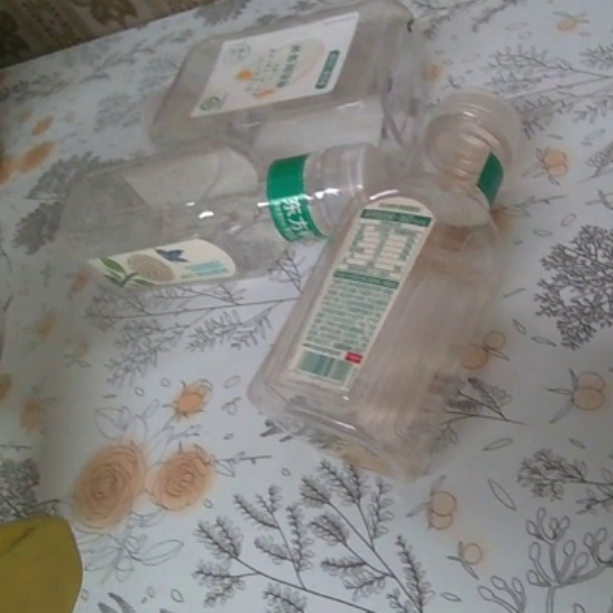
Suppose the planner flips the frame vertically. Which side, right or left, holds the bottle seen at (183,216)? left
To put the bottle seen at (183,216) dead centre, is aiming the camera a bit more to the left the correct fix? yes
